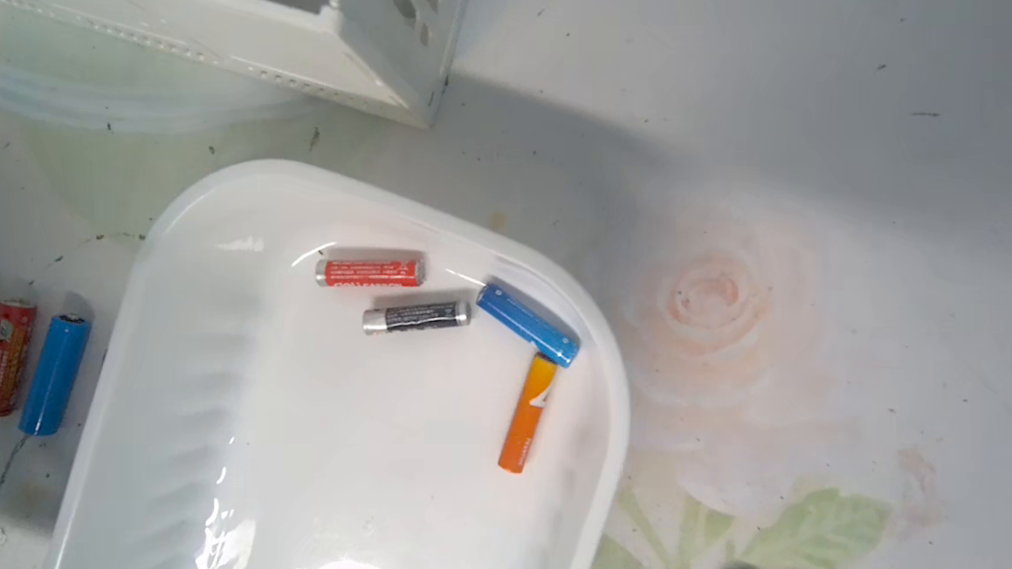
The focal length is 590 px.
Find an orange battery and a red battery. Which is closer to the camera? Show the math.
Orange battery: pixel (540, 380), depth ≈ 22.9 cm
Red battery: pixel (16, 315), depth ≈ 26.2 cm
Compare the depths: 22.9 < 26.2
Closer to the camera: orange battery
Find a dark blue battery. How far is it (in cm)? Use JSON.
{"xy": [68, 329], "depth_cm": 25.7}
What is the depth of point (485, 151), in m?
0.240
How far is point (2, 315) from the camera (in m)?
0.261
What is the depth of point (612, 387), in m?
0.169
